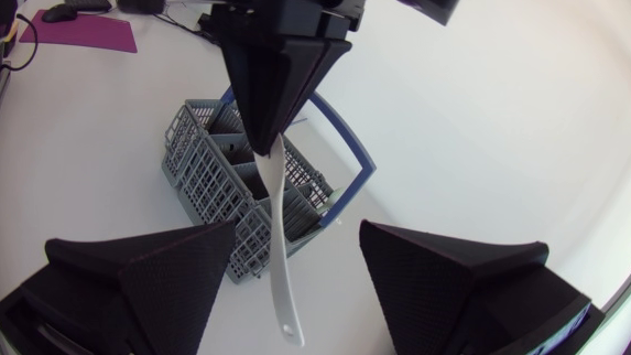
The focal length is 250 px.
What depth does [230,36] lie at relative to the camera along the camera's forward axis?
0.326ft

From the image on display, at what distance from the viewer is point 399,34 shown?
2.259ft

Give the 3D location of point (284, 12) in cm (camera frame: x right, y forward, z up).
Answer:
(-1.0, 7.6, 5.9)

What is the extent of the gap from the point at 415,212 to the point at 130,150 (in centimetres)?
74.6

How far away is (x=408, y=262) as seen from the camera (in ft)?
0.240

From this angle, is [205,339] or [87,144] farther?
[87,144]

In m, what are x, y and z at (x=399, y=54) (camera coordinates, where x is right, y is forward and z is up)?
(0.273, 0.700, 0.386)

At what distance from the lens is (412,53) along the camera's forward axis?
26.76 inches

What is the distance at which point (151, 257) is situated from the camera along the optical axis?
0.166ft

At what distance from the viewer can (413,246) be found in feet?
0.232

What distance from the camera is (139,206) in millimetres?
257

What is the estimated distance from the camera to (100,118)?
0.280 meters

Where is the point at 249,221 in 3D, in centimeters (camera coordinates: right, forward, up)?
(-6.6, 24.3, -4.4)

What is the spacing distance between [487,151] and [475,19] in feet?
1.375

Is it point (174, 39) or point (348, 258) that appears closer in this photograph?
point (348, 258)

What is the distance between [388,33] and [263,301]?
0.816 metres

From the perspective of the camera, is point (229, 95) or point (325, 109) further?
point (229, 95)

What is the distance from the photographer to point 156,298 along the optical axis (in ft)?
0.168

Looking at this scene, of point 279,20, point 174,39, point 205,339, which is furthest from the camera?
point 174,39

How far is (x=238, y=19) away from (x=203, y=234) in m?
0.086

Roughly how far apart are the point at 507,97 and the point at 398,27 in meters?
0.417

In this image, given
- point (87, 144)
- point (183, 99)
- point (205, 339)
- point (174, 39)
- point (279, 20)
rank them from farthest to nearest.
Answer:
point (174, 39) → point (183, 99) → point (87, 144) → point (205, 339) → point (279, 20)

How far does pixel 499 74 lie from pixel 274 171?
766mm
